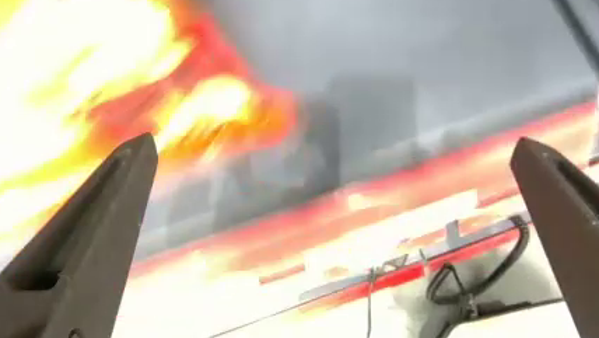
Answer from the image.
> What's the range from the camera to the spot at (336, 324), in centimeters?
It's roughly 108.3 cm from the lens.
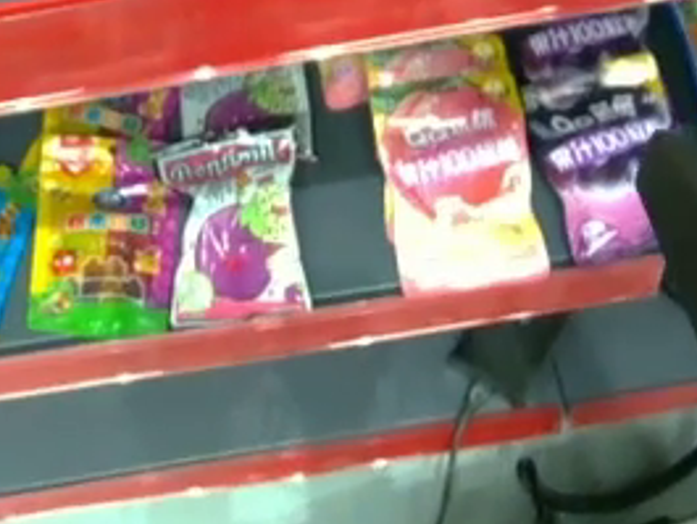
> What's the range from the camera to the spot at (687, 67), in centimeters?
It's roughly 71.3 cm from the lens.
